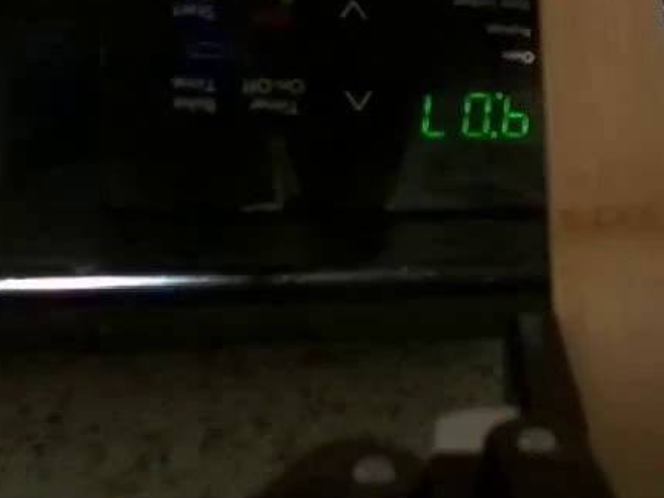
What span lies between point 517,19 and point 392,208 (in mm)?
76

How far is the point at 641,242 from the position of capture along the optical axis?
169mm

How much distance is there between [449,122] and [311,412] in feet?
0.407

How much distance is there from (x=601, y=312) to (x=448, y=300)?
16.9 cm

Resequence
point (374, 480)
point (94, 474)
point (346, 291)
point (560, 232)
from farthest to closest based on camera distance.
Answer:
point (94, 474)
point (346, 291)
point (560, 232)
point (374, 480)

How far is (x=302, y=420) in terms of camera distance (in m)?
0.404

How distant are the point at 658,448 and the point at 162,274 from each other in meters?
0.188

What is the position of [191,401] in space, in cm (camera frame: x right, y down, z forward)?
(-4.9, 5.4, 40.2)

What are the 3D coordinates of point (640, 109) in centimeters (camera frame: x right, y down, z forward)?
(5.0, -2.3, 17.9)

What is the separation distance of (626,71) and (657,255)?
0.033m

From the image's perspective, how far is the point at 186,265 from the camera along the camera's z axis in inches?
12.57

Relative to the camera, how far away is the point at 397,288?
1.077ft

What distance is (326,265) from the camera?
32.5 centimetres

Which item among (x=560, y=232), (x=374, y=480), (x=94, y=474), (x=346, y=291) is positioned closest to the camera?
(x=374, y=480)

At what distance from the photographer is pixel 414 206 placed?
1.095ft

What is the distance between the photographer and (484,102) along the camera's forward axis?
0.346 metres

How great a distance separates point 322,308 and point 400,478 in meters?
0.212

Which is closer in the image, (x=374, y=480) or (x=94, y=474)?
(x=374, y=480)

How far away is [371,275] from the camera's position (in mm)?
327

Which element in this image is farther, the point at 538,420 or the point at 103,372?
the point at 103,372

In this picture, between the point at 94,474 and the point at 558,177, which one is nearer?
the point at 558,177

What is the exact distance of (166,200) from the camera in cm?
32.3

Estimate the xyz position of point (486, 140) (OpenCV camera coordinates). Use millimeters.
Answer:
(48, -33, 343)
